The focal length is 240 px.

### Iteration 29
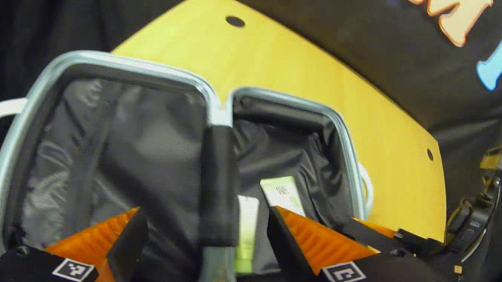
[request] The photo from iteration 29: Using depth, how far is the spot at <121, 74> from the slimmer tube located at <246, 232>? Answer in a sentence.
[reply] The distance is about 28.1 centimeters.
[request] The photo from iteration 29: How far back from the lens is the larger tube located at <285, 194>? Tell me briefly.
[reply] About 35.4 centimeters from the camera.

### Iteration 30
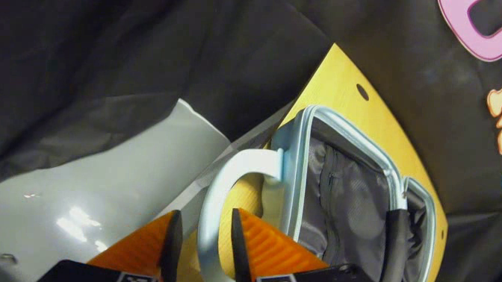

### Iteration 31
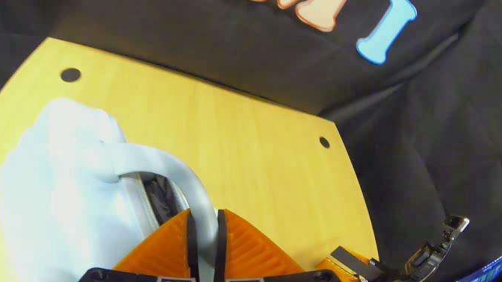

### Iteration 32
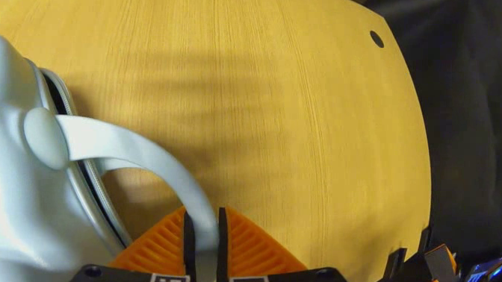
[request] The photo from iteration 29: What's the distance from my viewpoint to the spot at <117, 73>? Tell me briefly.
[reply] Roughly 25.9 centimeters from the viewpoint.
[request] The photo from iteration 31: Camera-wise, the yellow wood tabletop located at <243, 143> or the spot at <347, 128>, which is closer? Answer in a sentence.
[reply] The yellow wood tabletop located at <243, 143> is closer.
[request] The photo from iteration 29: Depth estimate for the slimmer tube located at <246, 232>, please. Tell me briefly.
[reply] About 28.8 centimeters from the camera.
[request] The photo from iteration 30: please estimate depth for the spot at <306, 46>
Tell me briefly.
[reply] 67.3 centimeters.
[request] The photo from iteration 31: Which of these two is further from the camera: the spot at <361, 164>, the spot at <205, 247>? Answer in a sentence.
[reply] The spot at <361, 164> is further.
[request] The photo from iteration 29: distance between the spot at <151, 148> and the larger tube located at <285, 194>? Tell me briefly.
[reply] About 21.0 centimeters apart.
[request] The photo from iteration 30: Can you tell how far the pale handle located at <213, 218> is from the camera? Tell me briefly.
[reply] About 13.6 centimeters from the camera.
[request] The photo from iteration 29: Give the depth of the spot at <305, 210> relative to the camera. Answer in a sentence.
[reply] Its depth is about 35.7 centimeters.
